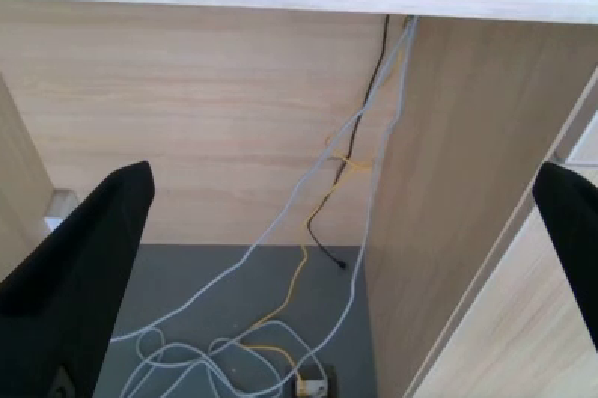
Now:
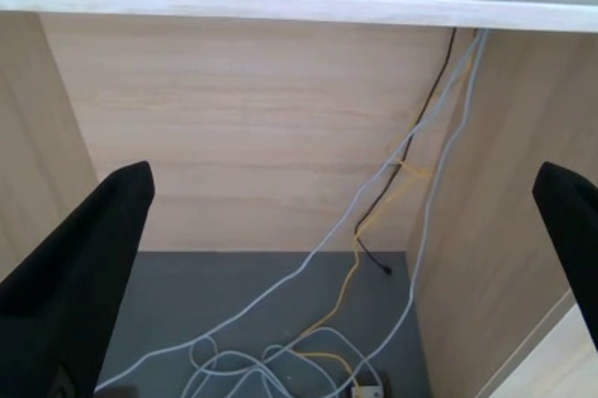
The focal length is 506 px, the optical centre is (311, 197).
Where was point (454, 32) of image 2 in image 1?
[387, 19]
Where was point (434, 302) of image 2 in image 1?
[380, 296]
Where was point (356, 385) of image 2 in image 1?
[299, 378]
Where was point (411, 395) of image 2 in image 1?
[356, 390]
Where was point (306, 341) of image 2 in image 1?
[254, 334]
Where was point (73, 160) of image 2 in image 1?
[13, 152]
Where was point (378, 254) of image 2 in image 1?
[332, 248]
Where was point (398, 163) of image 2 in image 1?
[342, 157]
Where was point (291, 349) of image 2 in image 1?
[238, 341]
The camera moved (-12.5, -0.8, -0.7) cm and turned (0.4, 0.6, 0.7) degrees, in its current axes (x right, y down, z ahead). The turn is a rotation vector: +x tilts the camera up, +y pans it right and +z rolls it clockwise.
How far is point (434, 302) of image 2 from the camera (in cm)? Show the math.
Match in image 1: (380, 296)
Lens distortion: small
Without the rotation = (380, 296) rotated by (-0.4, -0.6, -0.7) degrees = (376, 299)
Disparity in x = 376 − 434 = -58 px
Pixels from centre = 376 − 311 = 65 px
Depth = (focal length × move right − pixels from centre × move ahead) ÷ disparity = (506 × (-12.5) − 65 × (-0.7)) ÷ (-58) = (-6325 − (-45.5)) ÷ (-58) = -6279.5 ÷ (-58) = 108.3 cm
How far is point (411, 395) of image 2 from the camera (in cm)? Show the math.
Match in image 1: (356, 390)
Lens distortion: small
Without the rotation = (356, 390) rotated by (-0.4, -0.6, -0.7) degrees = (353, 393)
Disparity in x = 353 − 411 = -58 px
Pixels from centre = 353 − 311 = 42 px
Depth = (focal length × move right − pixels from centre × move ahead) ÷ disparity = (506 × (-12.5) − 42 × (-0.7)) ÷ (-58) = (-6325 − (-29.4)) ÷ (-58) = -6295.6 ÷ (-58) = 108.5 cm
